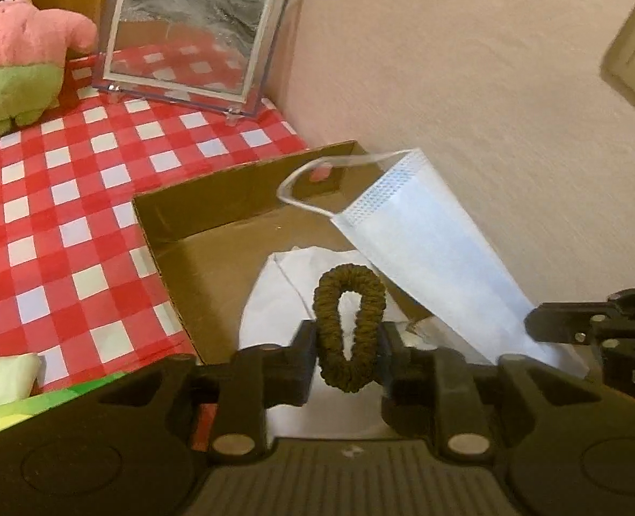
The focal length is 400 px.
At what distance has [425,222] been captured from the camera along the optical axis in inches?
7.78

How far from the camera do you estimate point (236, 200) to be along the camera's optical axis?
0.325 metres

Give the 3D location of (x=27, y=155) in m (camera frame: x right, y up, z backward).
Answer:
(-0.308, 0.099, -0.329)

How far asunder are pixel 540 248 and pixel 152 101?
0.435 metres

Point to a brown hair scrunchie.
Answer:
(348, 328)

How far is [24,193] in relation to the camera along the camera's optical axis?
0.305m

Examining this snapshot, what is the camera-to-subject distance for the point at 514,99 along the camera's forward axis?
238mm

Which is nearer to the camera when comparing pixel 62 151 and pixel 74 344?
pixel 74 344

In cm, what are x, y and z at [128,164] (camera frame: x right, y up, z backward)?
(-19.0, 8.9, -35.9)

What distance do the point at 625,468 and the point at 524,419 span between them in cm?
2.6

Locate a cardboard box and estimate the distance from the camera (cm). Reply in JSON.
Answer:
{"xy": [174, 226], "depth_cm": 30.4}

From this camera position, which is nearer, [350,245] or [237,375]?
[237,375]

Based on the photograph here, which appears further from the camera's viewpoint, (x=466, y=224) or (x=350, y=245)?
(x=350, y=245)

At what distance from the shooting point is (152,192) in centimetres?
26.5

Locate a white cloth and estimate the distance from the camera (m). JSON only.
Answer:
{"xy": [276, 290], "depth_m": 0.271}

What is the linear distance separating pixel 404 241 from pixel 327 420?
0.388 ft

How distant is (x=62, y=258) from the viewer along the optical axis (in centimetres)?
28.3

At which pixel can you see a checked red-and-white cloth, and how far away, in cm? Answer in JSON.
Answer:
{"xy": [40, 193], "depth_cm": 31.0}

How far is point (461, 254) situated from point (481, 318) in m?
0.035

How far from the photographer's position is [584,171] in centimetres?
21.3

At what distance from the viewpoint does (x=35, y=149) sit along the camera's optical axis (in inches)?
13.23

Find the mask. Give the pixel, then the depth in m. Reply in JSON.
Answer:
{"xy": [427, 258], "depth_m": 0.196}
